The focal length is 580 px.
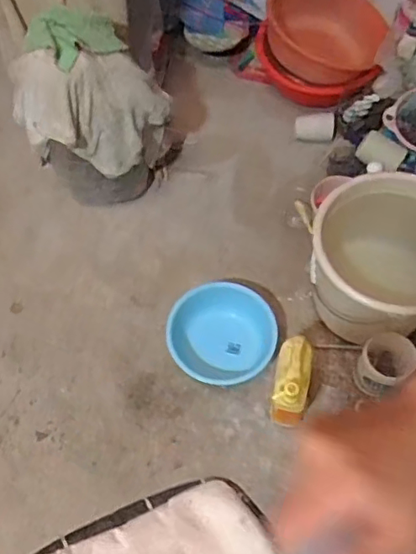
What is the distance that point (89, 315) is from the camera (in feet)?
5.004

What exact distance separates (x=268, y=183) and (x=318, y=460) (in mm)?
1504

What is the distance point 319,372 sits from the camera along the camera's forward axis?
4.575 feet

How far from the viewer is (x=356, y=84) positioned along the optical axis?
69.21 inches

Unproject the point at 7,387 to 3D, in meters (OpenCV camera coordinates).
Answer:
(-0.491, 0.272, 1.376)

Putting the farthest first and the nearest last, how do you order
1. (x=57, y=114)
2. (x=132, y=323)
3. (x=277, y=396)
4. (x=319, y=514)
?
(x=132, y=323)
(x=57, y=114)
(x=277, y=396)
(x=319, y=514)

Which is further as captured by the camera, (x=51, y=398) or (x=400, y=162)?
(x=400, y=162)

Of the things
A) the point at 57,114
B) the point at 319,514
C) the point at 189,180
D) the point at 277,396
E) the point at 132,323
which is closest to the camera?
the point at 319,514

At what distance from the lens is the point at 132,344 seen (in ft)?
4.948

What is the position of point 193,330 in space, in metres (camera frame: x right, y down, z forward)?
(-0.035, 0.128, 1.361)

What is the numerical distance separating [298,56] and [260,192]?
408 millimetres

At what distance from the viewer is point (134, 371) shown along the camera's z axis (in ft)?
4.742

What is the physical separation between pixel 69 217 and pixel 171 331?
1.471 feet

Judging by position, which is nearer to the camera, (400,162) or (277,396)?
(277,396)

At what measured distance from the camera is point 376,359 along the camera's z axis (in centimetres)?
134.4

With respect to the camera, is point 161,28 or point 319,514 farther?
point 161,28

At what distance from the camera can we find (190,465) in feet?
4.268

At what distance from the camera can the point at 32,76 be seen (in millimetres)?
1219

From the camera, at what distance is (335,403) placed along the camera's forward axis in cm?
137.5

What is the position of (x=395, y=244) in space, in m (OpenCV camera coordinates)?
(0.436, -0.075, 1.388)

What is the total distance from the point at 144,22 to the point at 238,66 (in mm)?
392

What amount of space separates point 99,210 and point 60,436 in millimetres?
604

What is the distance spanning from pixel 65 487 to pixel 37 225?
0.672 meters
